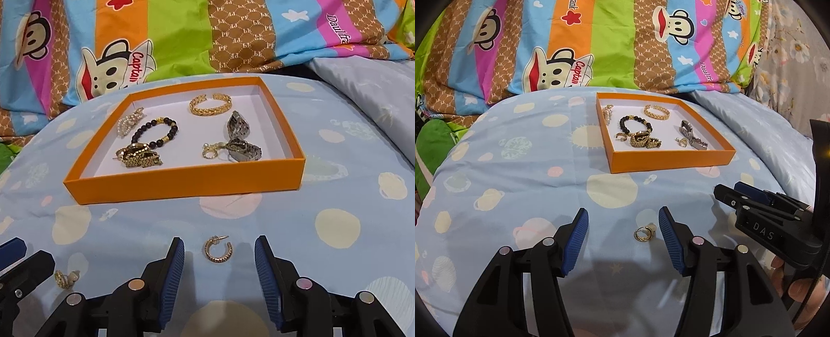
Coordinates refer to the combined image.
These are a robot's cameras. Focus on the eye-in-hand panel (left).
Measured from the camera, the gold watch located at x=139, y=159 is 21.0 centimeters away.
The depth at the orange box located at x=183, y=183 is 16.3 centimeters.
The depth of the bright striped cartoon quilt located at x=201, y=16 minus the depth of point x=254, y=321 comes out to 31.7 centimeters.
Point x=230, y=256 appears at a camera distance of 12.9 centimeters.
The depth of point x=293, y=162 is 14.6 centimeters.
From where the picture was taken, the silver watch located at x=240, y=141 is about 20.5 centimeters away.
Relative to the camera, point x=219, y=156 sits at a depth of 21.1 centimeters.
Relative to the camera, point x=245, y=43 sits at a depth of 38.9 centimeters.
